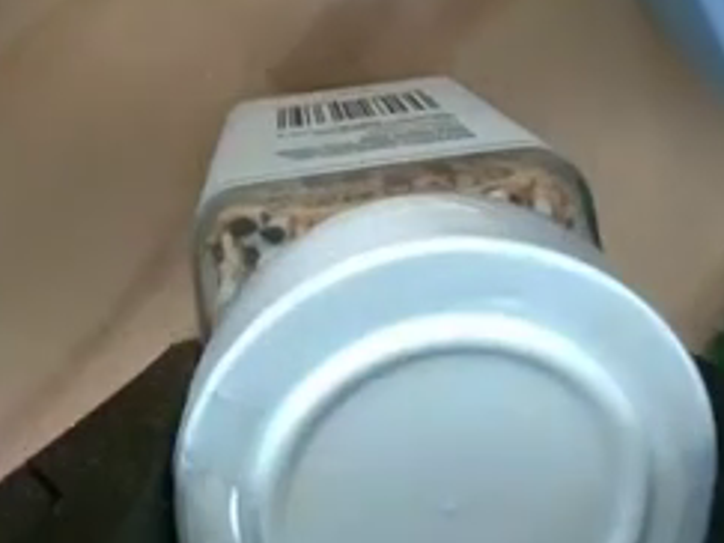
From where this photo was taken, how far away is the upright spice jar at <409, 422>? Tell me briefly. Answer: I'd estimate 7.6 centimeters.
is the surface at <207, 529> closer than 20 centimeters to the camera Answer: Yes.
Along the viewing direction, how far away is the surface at <251, 374>? Tell me briefly. Answer: That's 7.6 centimeters.
